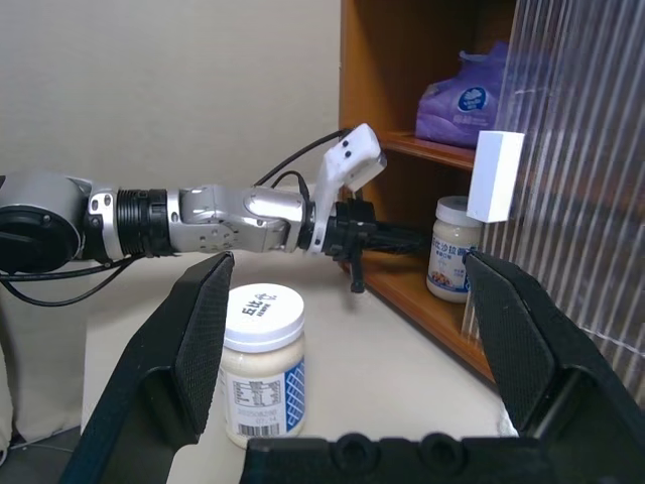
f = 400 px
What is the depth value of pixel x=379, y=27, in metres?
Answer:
0.387
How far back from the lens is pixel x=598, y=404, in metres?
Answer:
0.064
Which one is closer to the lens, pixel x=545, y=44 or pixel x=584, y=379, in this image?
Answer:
pixel x=584, y=379
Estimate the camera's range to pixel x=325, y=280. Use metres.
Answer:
0.457
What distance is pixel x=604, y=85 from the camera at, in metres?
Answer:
0.206
